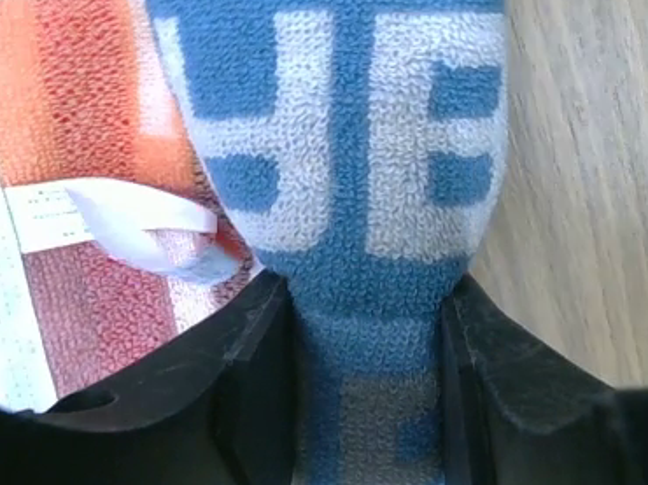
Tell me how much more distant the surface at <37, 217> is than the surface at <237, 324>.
3.9 cm
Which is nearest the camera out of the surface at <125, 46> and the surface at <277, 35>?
the surface at <277, 35>
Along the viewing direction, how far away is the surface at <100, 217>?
14.2 cm
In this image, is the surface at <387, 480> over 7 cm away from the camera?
yes
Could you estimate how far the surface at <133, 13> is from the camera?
13.2 cm
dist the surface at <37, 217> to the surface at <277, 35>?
6.8 cm
